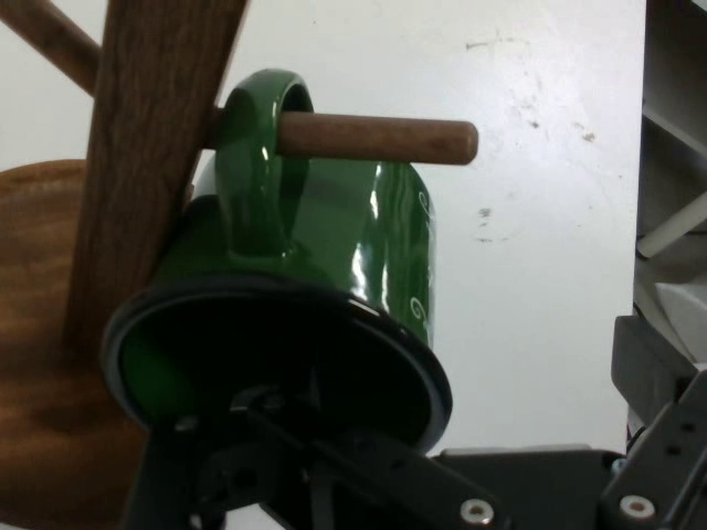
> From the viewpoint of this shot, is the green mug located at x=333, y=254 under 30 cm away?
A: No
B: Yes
B
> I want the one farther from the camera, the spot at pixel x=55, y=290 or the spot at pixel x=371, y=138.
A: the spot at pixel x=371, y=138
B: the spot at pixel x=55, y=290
B
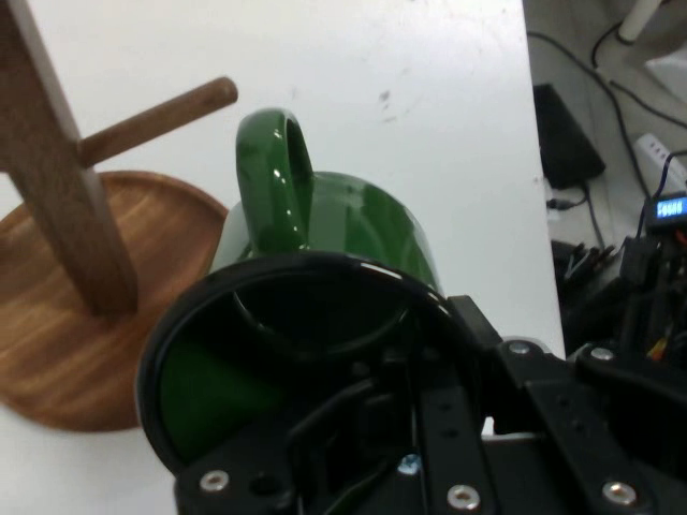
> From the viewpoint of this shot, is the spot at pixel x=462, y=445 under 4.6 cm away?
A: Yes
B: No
B
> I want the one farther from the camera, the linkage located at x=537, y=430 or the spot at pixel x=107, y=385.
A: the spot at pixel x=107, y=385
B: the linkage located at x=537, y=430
A
